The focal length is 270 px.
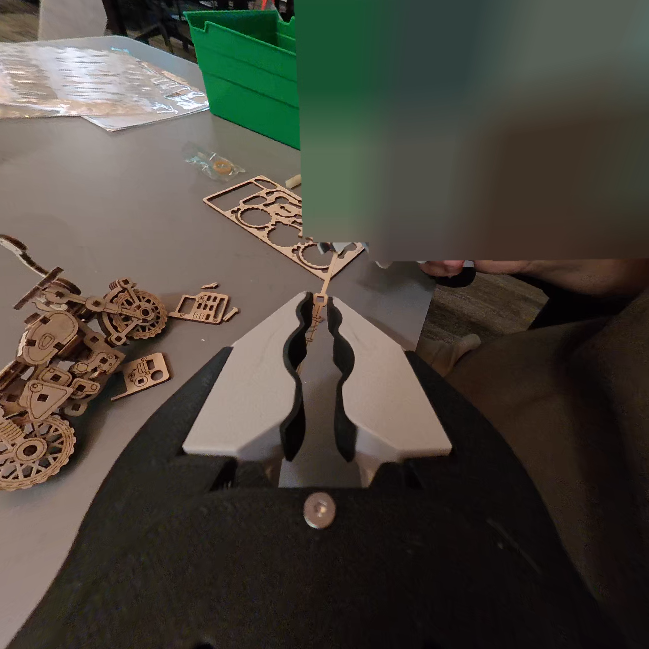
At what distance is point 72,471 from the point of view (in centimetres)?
14.2

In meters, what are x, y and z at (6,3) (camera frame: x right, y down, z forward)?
(-3.158, -3.192, 2.705)

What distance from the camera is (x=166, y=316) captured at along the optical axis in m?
0.195

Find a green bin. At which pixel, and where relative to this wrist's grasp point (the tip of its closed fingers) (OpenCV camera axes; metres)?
(245, 70), offset (-0.101, -0.310, 0.196)

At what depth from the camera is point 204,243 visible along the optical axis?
0.255 metres

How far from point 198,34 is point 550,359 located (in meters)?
0.525

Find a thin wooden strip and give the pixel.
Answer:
(325, 286)

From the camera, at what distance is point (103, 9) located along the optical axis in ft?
5.286

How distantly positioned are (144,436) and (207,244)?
0.739 ft

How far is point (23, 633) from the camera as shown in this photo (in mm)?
40

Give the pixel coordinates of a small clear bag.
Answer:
[214, 165]

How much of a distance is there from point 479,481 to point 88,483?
181 mm

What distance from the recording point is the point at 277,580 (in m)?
0.042

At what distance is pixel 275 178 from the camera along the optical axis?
0.343 meters

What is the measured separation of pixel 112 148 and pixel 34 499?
14.19 inches

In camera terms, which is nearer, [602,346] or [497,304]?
[602,346]

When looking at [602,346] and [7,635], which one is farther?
[602,346]

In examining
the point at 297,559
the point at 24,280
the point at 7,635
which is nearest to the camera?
the point at 297,559

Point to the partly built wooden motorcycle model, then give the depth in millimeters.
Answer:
(59, 354), 141 millimeters

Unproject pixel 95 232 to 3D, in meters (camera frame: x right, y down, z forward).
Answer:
(-0.201, -0.081, 0.240)

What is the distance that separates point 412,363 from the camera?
9.0 cm
